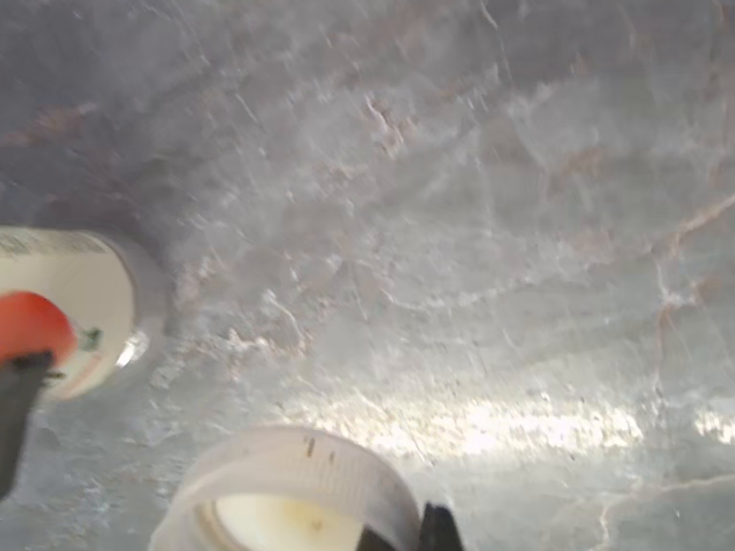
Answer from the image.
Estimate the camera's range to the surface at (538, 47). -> It's roughly 19.9 cm from the lens.
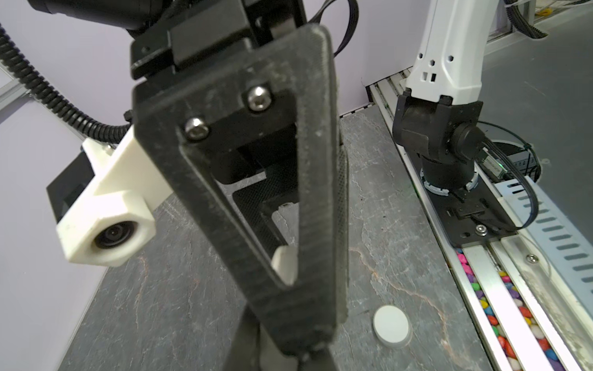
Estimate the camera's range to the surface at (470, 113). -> It's roughly 29.0 cm from the lens.
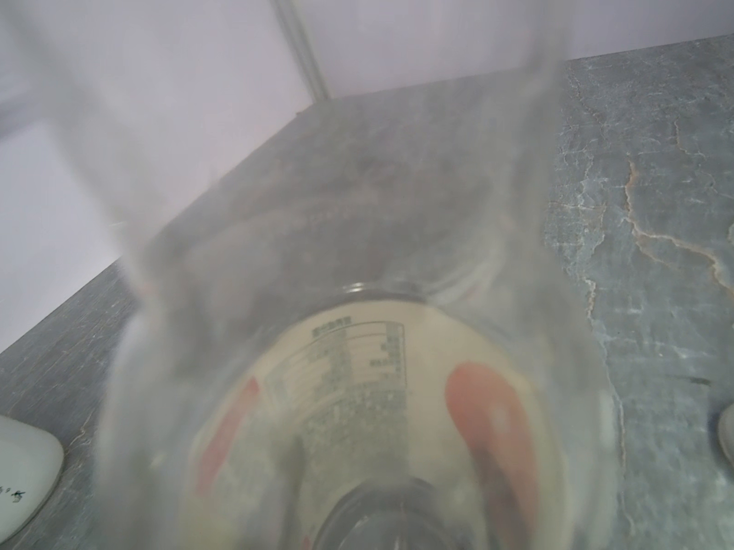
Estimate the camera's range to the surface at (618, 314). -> It's roughly 16.0 cm from the lens.
